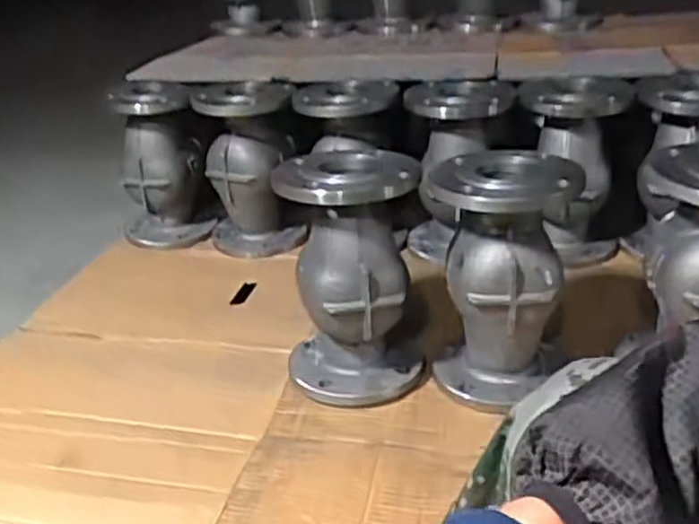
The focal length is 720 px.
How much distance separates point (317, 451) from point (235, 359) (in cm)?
21.2

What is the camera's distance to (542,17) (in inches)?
57.48

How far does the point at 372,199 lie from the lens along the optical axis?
776 mm

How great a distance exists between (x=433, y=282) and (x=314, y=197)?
1.476 feet

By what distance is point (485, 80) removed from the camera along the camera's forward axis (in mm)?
1219

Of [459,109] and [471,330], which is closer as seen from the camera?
[471,330]

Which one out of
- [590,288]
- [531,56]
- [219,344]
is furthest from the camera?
[531,56]

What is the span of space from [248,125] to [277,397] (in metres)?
0.47

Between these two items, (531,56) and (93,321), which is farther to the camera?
(531,56)

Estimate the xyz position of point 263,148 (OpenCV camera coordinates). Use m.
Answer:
(-0.146, -0.192, 1.222)

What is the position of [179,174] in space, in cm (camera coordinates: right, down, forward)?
(-30.0, -15.4, 127.2)

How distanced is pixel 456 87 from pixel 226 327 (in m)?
0.54

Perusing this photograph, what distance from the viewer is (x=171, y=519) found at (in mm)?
729

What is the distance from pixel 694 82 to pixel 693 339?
89.6 centimetres

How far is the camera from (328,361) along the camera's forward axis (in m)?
0.94

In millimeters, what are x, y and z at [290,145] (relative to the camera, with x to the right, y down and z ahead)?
(-101, -199, 1236)

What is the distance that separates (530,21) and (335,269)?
909mm

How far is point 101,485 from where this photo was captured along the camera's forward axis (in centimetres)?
77.2

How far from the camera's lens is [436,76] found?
1234 mm

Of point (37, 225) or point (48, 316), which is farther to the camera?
point (37, 225)

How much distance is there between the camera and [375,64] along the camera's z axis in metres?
1.26

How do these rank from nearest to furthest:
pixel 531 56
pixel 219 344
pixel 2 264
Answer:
1. pixel 219 344
2. pixel 531 56
3. pixel 2 264

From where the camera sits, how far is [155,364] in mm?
992
